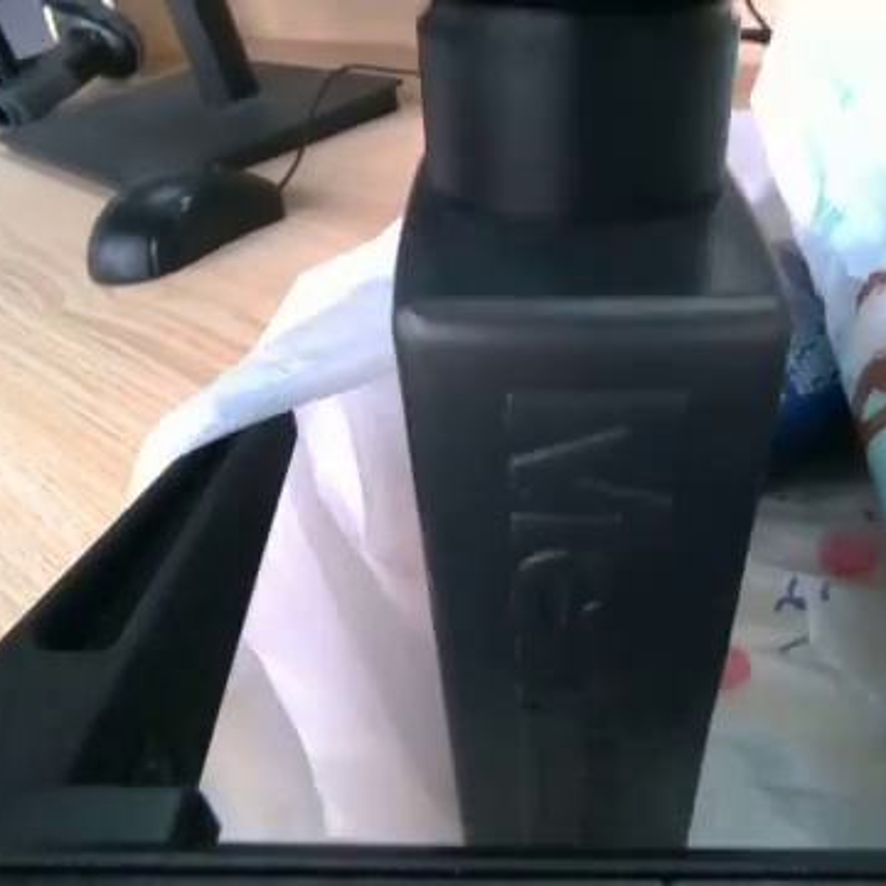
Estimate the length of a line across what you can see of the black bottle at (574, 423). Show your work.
Real span ≈ 3.3 cm
Endpoints: (407, 423), (771, 423)
Span in pixels = 771 - 407 = 364 px
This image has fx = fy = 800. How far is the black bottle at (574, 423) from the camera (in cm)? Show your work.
Depth = focal length × real span / span in pixels = 800 × 3.3 / 364 = 7.3 cm
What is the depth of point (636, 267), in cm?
7.0
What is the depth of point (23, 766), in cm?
6.3
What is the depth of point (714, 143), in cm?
7.5
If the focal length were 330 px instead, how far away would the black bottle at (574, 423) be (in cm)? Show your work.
Depth = focal length × real span / span in pixels = 330 × 3.3 / 364 = 3.0 cm
